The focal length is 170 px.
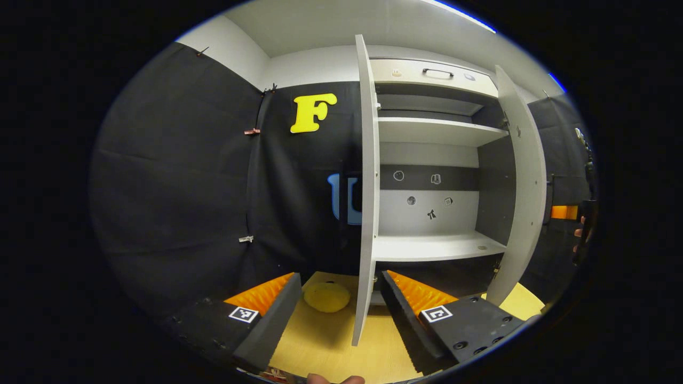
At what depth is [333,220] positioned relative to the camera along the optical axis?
0.985 m

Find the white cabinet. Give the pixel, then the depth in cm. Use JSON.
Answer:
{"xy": [431, 247], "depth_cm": 50.3}

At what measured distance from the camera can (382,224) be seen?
0.731 meters

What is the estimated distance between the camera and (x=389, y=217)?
724 mm

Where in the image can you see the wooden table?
(326, 346)

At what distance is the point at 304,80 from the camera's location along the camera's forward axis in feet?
3.202

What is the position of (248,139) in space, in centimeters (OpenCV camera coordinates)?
(-56.8, -38.6, 89.1)

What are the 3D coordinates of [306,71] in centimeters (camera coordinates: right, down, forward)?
(-26.6, -109.1, 97.6)

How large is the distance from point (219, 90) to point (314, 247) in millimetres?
1191

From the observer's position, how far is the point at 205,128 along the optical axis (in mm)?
565

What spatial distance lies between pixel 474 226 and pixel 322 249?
880 mm

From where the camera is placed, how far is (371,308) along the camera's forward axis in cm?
55.7

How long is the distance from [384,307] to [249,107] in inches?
55.90

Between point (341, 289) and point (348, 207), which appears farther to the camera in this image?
point (348, 207)

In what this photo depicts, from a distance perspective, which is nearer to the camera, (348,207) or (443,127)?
(443,127)

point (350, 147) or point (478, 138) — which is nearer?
point (478, 138)

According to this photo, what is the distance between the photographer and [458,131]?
45.2cm

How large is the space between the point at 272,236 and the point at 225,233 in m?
0.323

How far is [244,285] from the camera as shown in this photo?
812 millimetres
